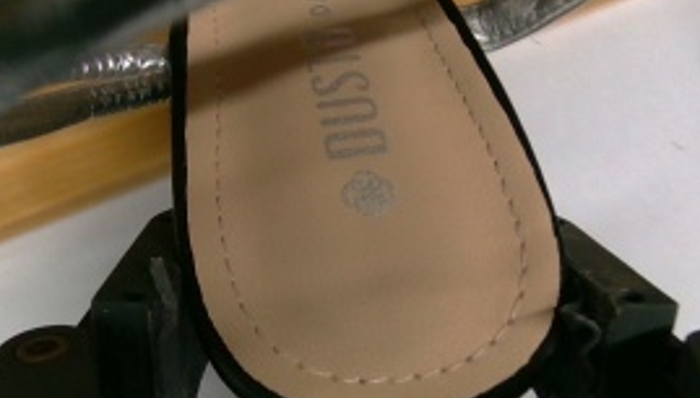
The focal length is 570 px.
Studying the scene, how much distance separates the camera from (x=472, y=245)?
0.273ft

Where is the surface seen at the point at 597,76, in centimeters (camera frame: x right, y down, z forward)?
(6.9, -3.4, 16.4)

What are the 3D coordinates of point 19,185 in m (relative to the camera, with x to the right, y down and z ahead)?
(-0.077, -0.003, 0.126)

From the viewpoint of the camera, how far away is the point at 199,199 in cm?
8.5

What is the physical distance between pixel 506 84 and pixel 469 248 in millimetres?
90

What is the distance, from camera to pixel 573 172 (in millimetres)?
153

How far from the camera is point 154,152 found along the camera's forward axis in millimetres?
133

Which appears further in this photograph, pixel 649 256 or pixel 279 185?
pixel 649 256

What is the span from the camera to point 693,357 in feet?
0.219

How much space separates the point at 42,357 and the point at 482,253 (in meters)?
0.059

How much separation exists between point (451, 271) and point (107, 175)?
0.088 metres

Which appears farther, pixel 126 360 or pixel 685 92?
pixel 685 92

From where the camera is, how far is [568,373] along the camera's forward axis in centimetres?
7.9

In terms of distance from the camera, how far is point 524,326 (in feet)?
0.255

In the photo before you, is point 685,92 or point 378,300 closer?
point 378,300

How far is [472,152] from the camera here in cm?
9.1

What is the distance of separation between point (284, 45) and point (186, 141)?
1.00 inches

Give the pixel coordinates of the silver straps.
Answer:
(81,24)
